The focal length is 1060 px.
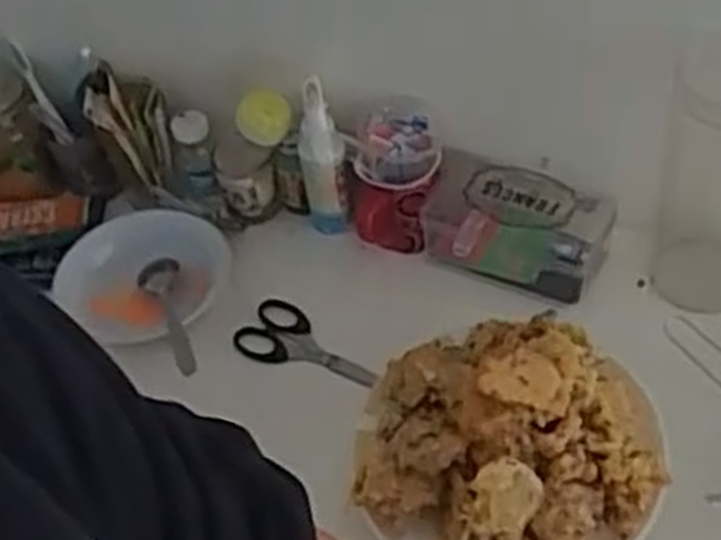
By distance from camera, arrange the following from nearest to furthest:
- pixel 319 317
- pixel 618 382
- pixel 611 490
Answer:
1. pixel 611 490
2. pixel 618 382
3. pixel 319 317

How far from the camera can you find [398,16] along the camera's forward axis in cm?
77.0

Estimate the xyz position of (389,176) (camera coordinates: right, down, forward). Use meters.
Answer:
(0.024, -0.076, 0.873)

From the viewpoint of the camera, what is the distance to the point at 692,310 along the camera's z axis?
85.9 centimetres

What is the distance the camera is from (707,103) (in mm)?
719

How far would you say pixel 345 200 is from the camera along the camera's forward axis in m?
0.92

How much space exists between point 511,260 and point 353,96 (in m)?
0.19

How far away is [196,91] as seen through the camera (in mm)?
929

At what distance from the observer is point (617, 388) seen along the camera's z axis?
0.78m

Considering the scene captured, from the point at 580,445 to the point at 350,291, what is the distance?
30.3 centimetres

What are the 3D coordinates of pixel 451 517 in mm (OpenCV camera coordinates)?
(60, 163, 699)

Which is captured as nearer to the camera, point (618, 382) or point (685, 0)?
point (685, 0)

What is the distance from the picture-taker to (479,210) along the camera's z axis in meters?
0.87

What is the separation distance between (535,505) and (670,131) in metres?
0.28

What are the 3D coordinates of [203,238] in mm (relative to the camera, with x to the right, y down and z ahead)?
(-135, -27, 927)

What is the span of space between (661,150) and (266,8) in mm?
317

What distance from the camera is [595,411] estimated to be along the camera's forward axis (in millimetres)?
738

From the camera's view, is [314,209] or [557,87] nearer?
[557,87]

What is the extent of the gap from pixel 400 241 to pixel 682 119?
0.896ft

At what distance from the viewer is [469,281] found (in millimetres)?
905

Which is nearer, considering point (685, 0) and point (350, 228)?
point (685, 0)

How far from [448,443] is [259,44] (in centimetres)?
35.6

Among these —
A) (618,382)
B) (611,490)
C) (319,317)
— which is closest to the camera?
(611,490)
